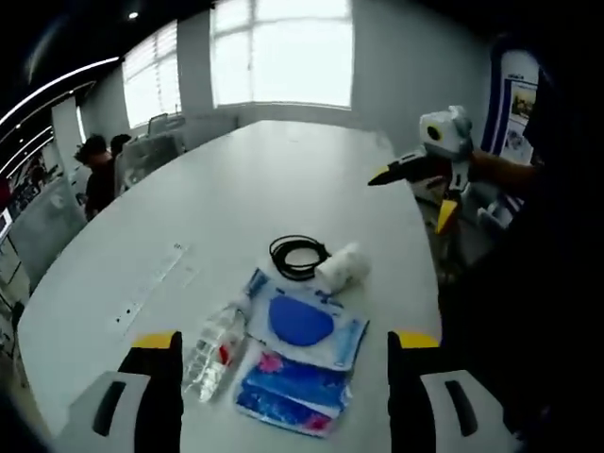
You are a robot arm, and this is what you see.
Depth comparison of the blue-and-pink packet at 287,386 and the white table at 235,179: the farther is the white table.
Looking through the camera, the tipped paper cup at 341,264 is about three hundred twenty-seven millimetres away.
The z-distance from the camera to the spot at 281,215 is five hundred twenty-three millimetres.
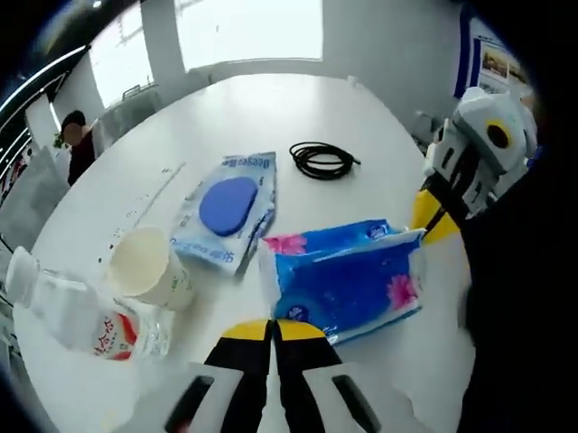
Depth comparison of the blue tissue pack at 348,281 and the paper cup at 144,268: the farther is the paper cup.
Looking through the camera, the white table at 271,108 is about five hundred fifty-seven millimetres away.
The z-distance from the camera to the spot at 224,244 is two hundred thirty-two millimetres.
